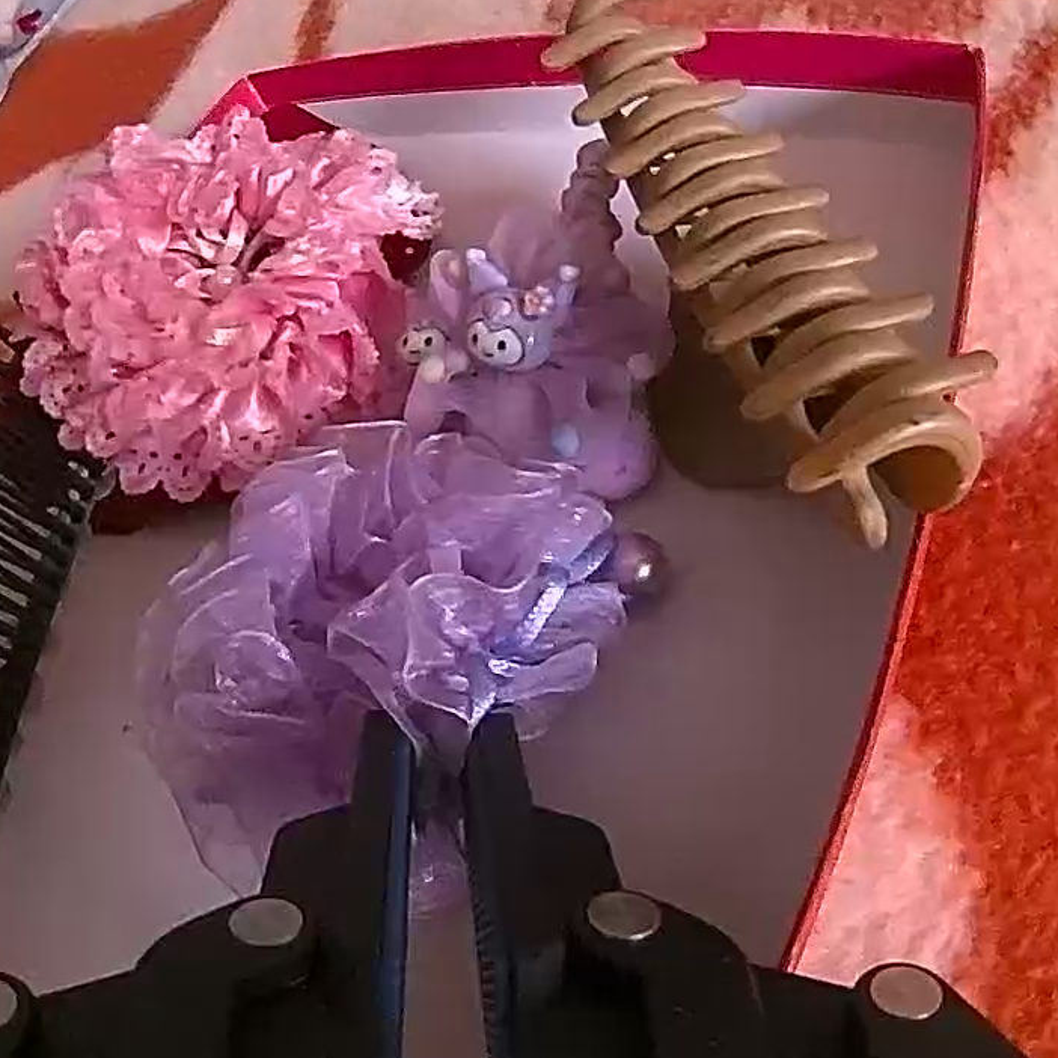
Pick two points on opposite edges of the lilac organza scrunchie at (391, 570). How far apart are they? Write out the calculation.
Physical size ≈ 7.9 cm
Edge pixels: (222, 878), (492, 449)
Apparent size = sqrt((492 - 222)^2 + (878 - 449)^2) = 507 px
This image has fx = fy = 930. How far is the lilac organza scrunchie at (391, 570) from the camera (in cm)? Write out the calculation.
Distance from the camera = focal length * physical size / apparent size = 930 * 7.9 / 507 = 14.5 cm
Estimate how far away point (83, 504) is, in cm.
20.5
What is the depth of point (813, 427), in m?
0.10
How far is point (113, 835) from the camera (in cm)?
16.1
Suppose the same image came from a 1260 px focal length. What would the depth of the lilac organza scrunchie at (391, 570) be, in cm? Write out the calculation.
Distance from the camera = focal length * physical size / apparent size = 1260 * 7.9 / 507 = 19.6 cm
